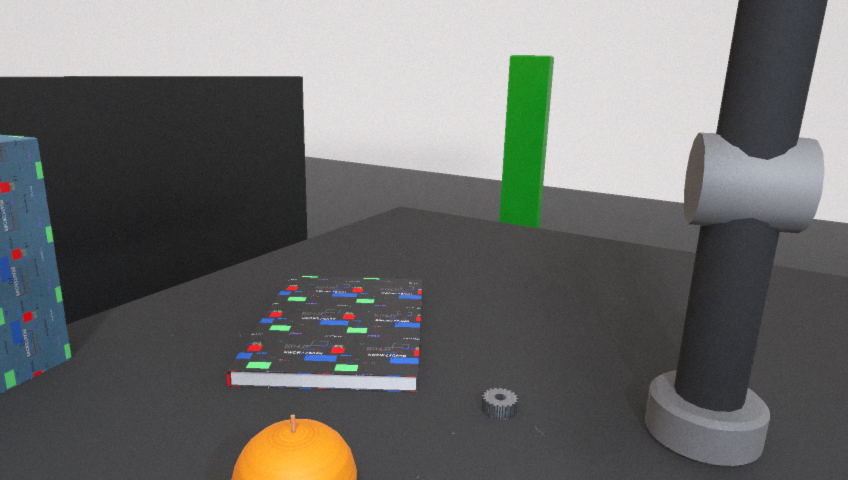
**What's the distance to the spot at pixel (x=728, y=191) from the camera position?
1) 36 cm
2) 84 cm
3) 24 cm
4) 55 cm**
1

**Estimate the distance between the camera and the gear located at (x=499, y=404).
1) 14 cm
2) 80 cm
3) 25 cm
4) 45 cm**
4

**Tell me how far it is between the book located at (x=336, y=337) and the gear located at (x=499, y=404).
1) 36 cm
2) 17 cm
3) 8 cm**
2

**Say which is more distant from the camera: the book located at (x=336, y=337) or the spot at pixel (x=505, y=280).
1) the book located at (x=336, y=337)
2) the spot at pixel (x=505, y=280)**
2

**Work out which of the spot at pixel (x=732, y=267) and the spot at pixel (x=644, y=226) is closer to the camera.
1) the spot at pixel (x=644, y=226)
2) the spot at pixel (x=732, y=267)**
2

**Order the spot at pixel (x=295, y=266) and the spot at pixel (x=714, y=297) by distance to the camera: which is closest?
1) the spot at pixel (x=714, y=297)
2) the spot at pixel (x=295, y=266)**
1

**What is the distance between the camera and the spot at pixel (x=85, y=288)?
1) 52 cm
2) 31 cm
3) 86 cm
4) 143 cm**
3

